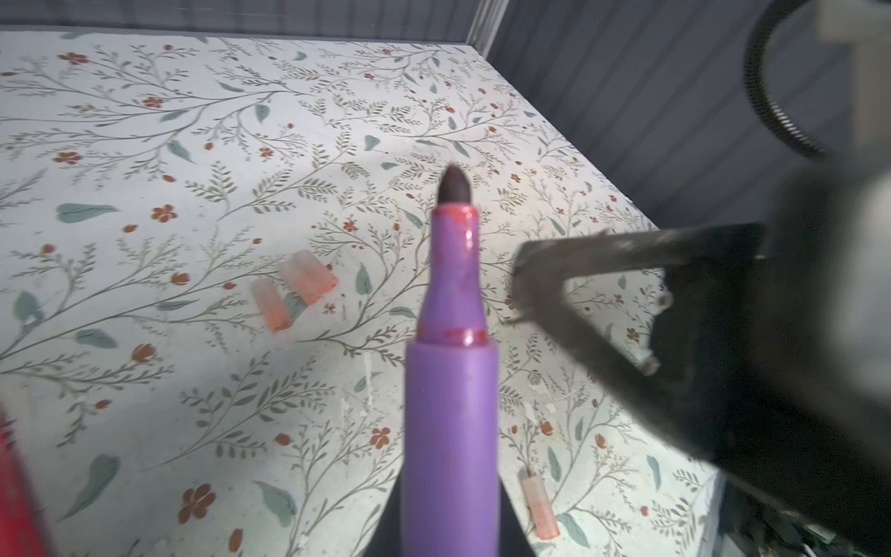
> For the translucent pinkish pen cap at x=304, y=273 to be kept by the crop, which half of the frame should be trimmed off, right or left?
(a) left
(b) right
b
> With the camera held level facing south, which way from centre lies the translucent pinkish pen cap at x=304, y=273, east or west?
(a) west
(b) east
b
